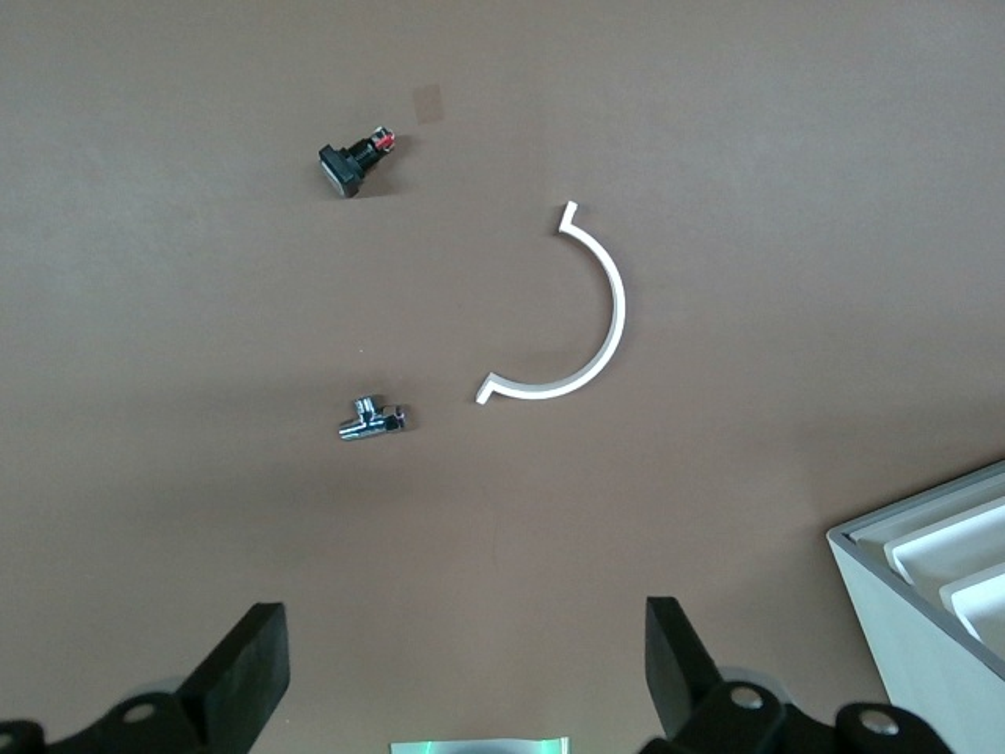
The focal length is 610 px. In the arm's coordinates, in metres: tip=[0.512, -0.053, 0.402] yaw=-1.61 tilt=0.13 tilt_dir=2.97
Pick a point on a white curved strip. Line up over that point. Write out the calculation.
White curved strip: at (493, 384)
Where the gripper would land: (503, 356)
Error right in the picture ≈ -0.009 m
Error up in the picture ≈ -0.022 m
Picture right, in the arm's axes = (cos(yaw), sin(yaw)) = (cos(-1.61), sin(-1.61)) = (-0.039, -0.999)
Picture up, in the arm's axes = (-sin(yaw), cos(yaw)) = (0.999, -0.039)
Move = error right × picture right + error up × picture up = -0.009 × (-0.039, -0.999) + (-0.022) × (0.999, -0.039) = (-0.022, 0.010) m
New position = tip + move = (0.512, -0.053) + (-0.022, 0.010) = (0.490, -0.043) m
Distance to move = √((-0.022)² + 0.010²) = 0.024 m
Lined up already (within 0.02 m)? 0.024 ≥ 0.02, so no
